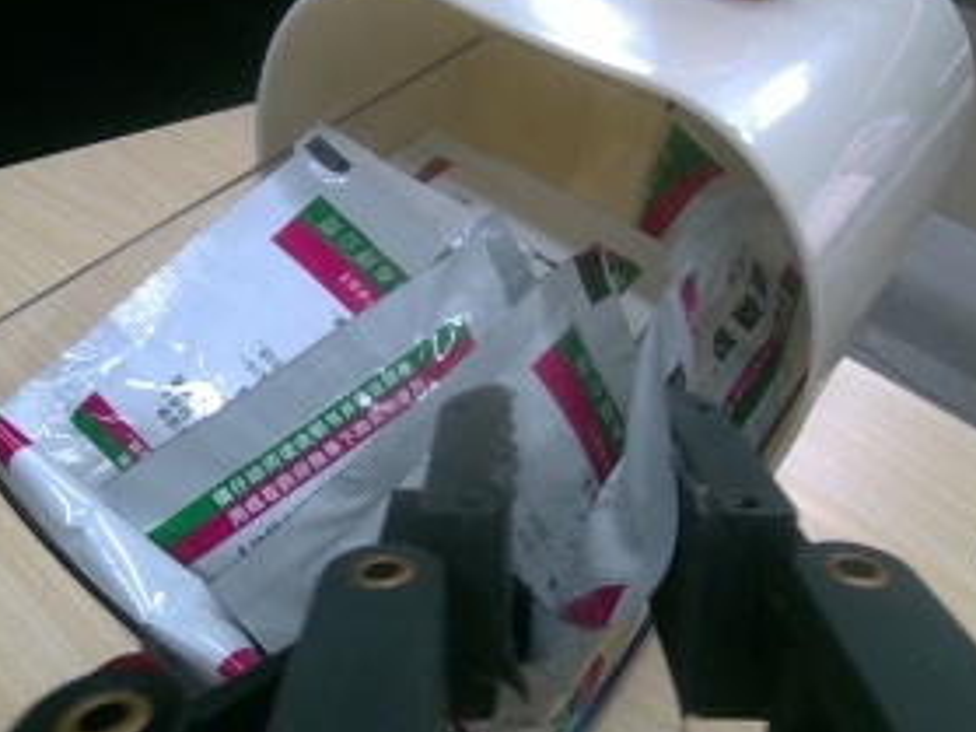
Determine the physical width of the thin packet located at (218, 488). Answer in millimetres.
16 mm

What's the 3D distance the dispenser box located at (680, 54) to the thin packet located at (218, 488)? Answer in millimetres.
98 mm

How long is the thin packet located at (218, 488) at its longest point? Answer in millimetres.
72 mm

